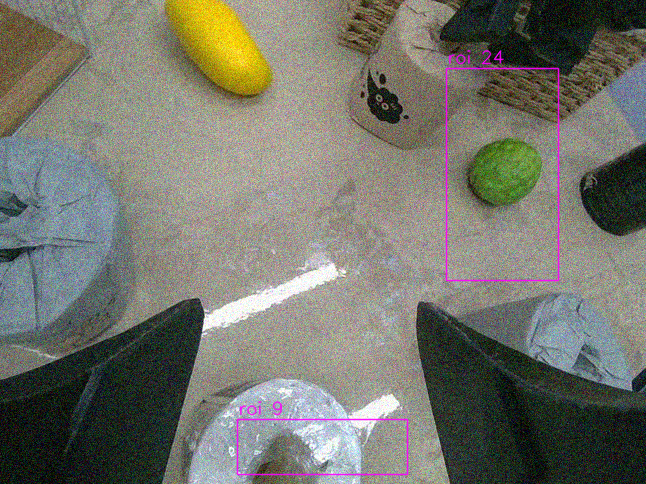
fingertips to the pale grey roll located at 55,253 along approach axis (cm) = 5
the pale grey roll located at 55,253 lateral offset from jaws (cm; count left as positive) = 13
